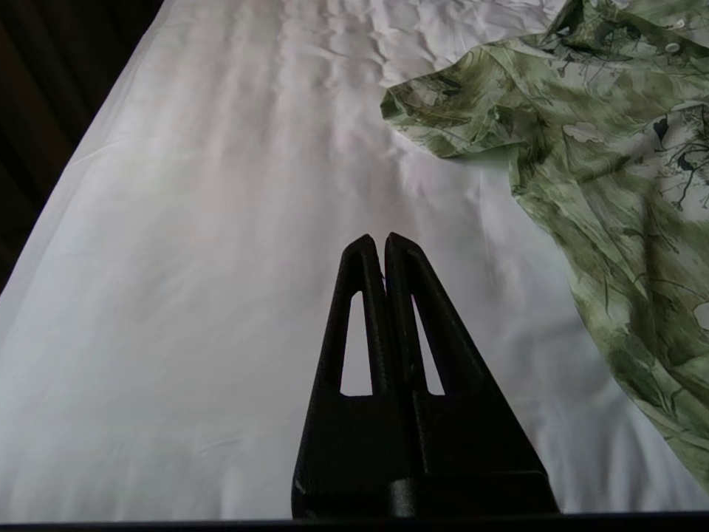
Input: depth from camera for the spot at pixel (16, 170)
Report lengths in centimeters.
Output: 125.5 centimeters
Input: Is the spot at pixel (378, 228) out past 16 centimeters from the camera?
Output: Yes
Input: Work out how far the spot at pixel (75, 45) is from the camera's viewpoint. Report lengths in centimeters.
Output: 145.9 centimeters
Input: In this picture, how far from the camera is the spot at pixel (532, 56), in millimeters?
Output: 556 millimeters
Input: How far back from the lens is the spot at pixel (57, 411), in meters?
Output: 0.279 meters
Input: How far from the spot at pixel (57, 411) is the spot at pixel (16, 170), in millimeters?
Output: 1265 millimeters
